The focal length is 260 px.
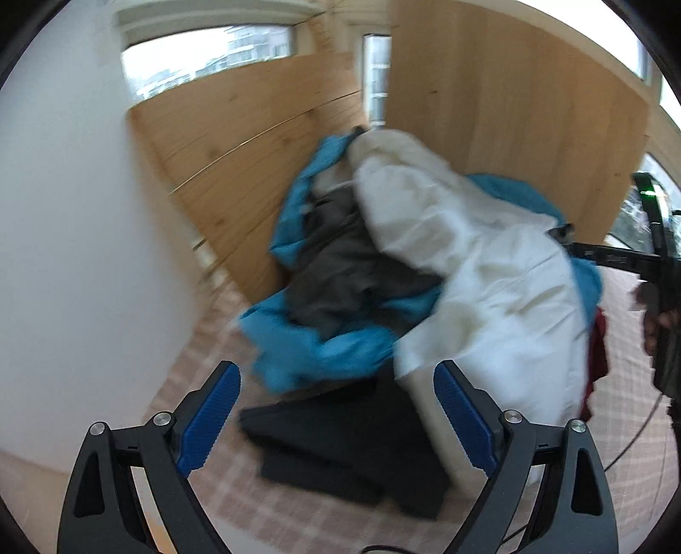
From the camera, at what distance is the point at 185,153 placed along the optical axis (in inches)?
6.87

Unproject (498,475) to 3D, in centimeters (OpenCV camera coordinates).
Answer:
(4.0, 4.6, 4.3)

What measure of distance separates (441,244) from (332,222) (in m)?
0.12

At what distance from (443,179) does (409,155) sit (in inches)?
2.53

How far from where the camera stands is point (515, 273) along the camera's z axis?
0.21m

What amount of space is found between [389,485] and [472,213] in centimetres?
37.1

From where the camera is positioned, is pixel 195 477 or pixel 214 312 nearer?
pixel 195 477

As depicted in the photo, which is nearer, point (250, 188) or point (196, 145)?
point (196, 145)

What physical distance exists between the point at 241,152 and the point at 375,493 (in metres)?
0.35

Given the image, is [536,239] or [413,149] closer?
[536,239]

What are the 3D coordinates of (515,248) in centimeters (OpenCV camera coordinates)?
(19.1, -4.4, 23.5)

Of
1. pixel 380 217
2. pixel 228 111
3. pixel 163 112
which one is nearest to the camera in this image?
pixel 163 112

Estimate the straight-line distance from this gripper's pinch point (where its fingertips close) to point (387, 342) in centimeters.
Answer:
11.5

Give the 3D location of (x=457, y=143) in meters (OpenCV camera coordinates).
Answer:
(0.213, -0.262, 0.383)

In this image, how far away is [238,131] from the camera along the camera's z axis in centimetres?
21.7

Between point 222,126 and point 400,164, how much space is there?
0.800ft

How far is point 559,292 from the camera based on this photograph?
7.13 inches

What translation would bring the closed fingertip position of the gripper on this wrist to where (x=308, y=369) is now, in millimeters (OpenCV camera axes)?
(-23, 28, 68)

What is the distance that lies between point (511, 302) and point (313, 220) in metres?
0.23

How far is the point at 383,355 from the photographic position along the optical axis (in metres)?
0.23

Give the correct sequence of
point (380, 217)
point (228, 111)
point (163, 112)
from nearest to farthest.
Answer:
point (163, 112)
point (228, 111)
point (380, 217)

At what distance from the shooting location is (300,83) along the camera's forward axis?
274 mm

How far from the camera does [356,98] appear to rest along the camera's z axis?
0.41 metres

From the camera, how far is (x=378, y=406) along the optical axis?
21.7 cm

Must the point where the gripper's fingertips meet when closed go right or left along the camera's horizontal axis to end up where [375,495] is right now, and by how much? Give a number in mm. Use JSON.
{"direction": "right", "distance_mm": 33}

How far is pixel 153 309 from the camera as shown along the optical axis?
0.22 metres

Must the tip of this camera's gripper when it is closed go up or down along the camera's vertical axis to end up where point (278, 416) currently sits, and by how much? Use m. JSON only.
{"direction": "down", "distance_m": 0.078}
